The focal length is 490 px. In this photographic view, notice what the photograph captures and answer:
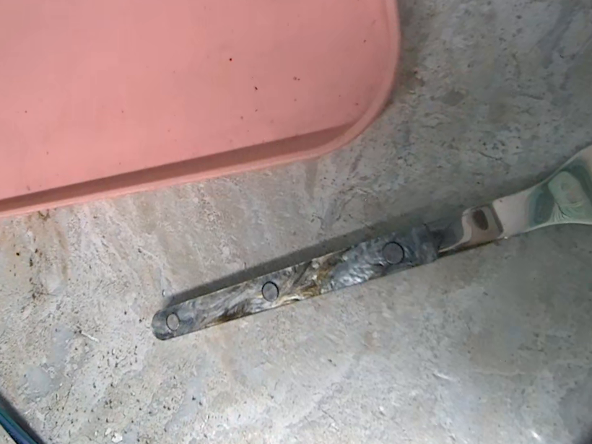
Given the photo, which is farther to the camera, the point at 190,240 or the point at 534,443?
the point at 190,240

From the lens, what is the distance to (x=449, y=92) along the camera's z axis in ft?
0.508

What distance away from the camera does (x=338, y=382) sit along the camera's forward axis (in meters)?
0.186

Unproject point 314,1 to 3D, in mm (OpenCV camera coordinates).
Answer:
(6, -71, 162)

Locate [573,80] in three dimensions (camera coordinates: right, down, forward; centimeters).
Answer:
(7.5, -3.8, 14.4)

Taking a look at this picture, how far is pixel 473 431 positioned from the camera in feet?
0.567

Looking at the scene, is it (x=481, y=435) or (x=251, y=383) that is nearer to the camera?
(x=481, y=435)

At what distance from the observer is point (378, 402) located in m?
0.182

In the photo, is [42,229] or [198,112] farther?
[42,229]

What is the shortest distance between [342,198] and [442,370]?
2.35 inches

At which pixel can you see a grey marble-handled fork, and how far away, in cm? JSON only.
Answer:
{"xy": [419, 245], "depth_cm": 16.5}

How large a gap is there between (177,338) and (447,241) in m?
0.113

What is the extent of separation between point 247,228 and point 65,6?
0.409 ft

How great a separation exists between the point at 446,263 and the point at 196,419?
12.0 cm

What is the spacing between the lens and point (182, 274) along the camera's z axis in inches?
7.90

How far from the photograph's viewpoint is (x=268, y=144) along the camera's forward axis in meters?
0.177

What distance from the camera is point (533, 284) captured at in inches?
6.25

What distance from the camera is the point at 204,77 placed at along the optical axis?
18.0 centimetres
